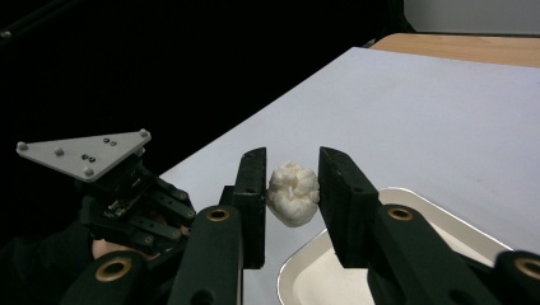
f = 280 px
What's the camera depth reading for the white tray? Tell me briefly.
24.4 cm or so.

